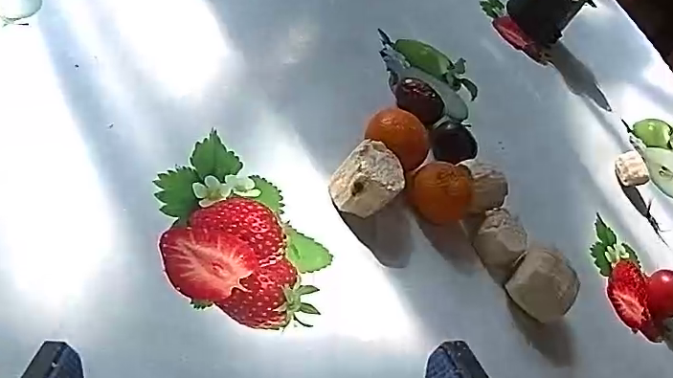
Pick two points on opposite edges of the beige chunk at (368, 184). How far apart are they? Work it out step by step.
Physical span ≈ 2.8 cm
Edge pixels: (344, 160), (388, 203)
Span in pixels = √((388 − 344)² + (203 − 160)²) = 62 px
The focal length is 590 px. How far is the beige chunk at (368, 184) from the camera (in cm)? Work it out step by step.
Distance from the camera = focal length × physical span ÷ span in pixels = 590 × 2.8 ÷ 62 = 26.6 cm
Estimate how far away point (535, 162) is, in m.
0.356
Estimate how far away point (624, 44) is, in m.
0.521
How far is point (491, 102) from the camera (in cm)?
37.8
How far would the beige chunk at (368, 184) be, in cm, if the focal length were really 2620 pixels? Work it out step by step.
Distance from the camera = focal length × physical span ÷ span in pixels = 2620 × 2.8 ÷ 62 = 118.3 cm
